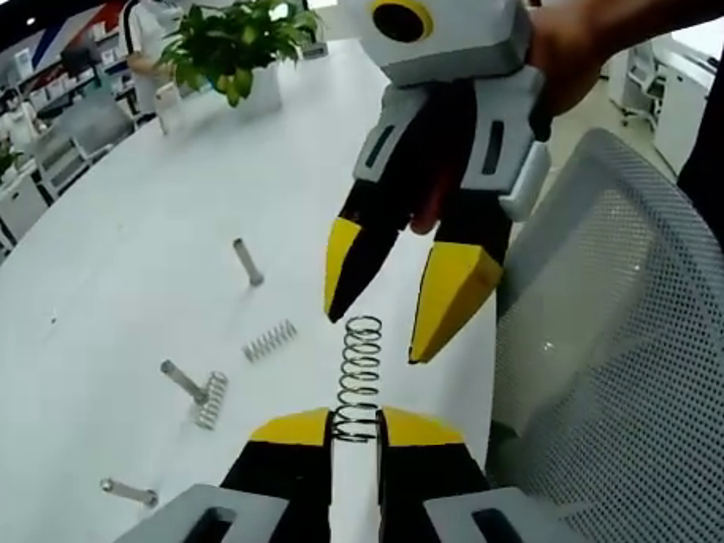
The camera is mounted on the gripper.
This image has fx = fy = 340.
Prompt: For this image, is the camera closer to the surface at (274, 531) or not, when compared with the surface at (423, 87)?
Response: yes

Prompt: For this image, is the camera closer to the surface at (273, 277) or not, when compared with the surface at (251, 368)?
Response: no

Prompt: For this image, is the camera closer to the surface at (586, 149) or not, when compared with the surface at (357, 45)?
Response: yes

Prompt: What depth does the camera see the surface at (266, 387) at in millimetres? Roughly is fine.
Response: 264mm

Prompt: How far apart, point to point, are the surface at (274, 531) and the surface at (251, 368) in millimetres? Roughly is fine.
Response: 249mm

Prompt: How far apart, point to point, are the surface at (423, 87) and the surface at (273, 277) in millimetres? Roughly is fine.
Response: 257mm

